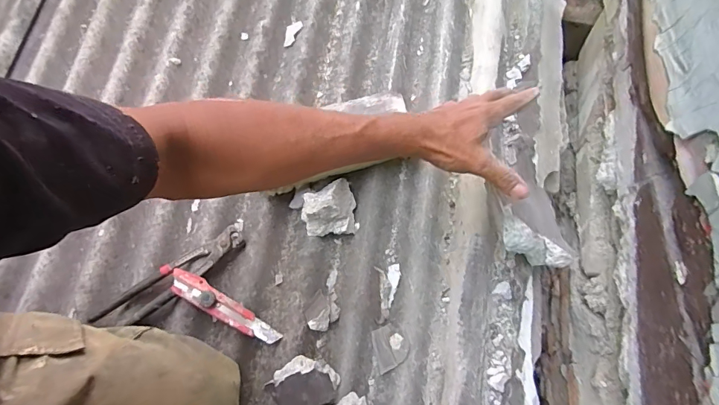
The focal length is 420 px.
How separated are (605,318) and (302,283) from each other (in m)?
0.413

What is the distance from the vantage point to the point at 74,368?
389 mm

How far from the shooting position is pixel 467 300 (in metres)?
0.552

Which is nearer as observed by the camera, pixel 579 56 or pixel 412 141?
pixel 412 141

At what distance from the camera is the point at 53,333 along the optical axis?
41.3 cm

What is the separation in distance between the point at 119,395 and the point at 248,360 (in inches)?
7.27

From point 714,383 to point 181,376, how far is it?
477 mm

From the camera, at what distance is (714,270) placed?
0.364 m

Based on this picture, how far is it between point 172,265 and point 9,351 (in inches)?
8.50

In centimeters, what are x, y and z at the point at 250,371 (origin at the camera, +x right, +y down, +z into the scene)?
(-14.2, 22.1, 55.3)

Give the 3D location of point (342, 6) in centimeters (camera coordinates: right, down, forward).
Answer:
(-2.9, -34.2, 74.0)

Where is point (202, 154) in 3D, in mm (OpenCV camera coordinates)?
(-127, -39, 341)

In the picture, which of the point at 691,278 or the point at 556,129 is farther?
the point at 556,129

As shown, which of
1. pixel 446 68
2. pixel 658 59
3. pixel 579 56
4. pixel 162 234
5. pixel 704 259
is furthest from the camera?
pixel 579 56

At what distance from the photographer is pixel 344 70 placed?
26.82 inches

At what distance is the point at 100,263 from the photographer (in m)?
0.605

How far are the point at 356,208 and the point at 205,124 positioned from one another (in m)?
0.307

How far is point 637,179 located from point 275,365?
511mm

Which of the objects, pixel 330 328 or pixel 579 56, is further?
pixel 579 56

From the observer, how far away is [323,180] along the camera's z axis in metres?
0.612

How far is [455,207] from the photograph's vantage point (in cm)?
61.0

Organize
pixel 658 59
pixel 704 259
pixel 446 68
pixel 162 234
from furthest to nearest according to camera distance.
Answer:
1. pixel 446 68
2. pixel 162 234
3. pixel 658 59
4. pixel 704 259

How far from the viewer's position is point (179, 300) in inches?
22.60
